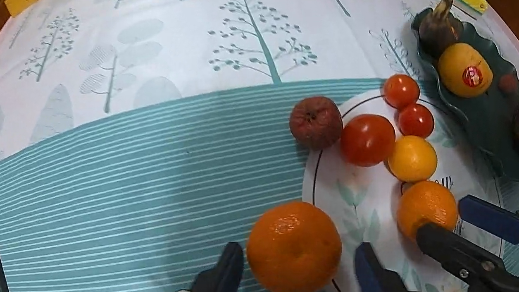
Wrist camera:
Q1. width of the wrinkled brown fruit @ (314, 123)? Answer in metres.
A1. Close to 0.030m.

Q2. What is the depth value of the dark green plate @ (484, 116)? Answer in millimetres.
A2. It's about 209mm away.

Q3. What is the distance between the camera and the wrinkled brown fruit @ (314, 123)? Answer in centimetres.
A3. Roughly 13.8cm.

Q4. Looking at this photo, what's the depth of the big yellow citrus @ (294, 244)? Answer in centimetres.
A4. Its depth is about 10.5cm.

